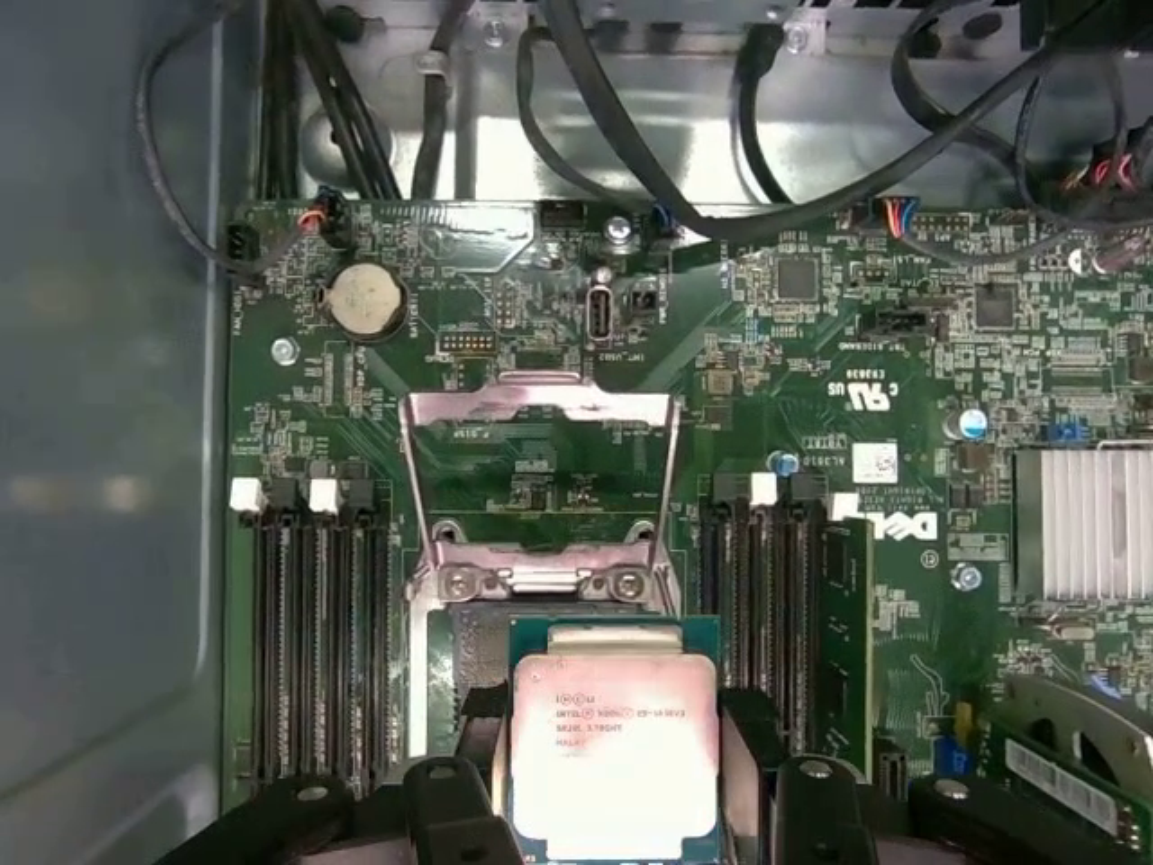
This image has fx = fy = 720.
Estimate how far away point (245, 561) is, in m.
0.199
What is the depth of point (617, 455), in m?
0.204
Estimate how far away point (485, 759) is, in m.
0.114
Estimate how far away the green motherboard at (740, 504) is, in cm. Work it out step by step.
Physical size ≈ 20.9 cm
Edges: (269, 504), (1016, 504)
Apparent size = 1016 - 269 = 747 px
Depth = focal length × physical size / apparent size = 720 × 20.9 / 747 = 20.1 cm
